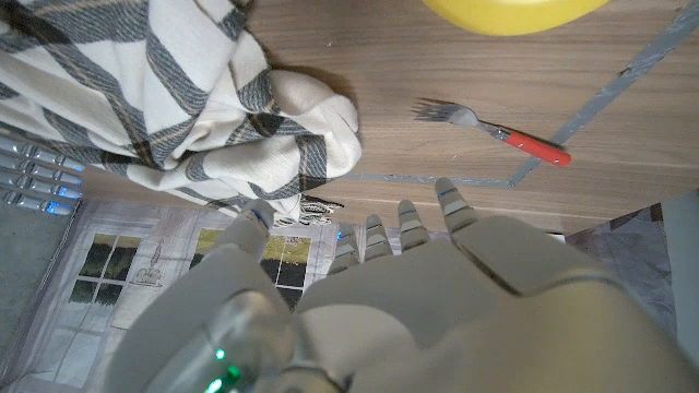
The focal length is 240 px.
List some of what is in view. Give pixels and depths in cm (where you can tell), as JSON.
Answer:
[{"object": "banana", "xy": [513, 13]}, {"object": "red handle", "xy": [537, 149], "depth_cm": 27.2}, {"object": "scarf", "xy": [175, 98], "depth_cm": 23.4}]

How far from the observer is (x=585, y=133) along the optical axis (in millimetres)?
259

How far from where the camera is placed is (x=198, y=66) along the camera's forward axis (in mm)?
203

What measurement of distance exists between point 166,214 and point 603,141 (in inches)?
38.66

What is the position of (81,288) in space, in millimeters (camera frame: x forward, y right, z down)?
(719, -778, 235)

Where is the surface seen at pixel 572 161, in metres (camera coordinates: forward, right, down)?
(0.302, 0.285, -0.047)

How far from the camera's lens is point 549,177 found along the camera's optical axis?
0.34 m

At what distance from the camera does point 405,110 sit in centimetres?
26.5

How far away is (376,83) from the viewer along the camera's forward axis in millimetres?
238

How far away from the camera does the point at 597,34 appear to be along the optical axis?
0.17 meters

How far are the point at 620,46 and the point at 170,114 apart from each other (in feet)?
1.28

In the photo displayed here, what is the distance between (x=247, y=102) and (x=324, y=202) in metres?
0.33

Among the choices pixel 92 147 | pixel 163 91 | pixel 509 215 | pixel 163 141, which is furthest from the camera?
pixel 509 215

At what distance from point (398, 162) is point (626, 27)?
0.755ft

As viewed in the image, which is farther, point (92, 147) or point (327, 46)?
point (92, 147)

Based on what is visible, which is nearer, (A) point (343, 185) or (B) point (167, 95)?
(B) point (167, 95)

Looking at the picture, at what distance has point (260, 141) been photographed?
29.0cm

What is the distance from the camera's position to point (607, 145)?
0.27 meters
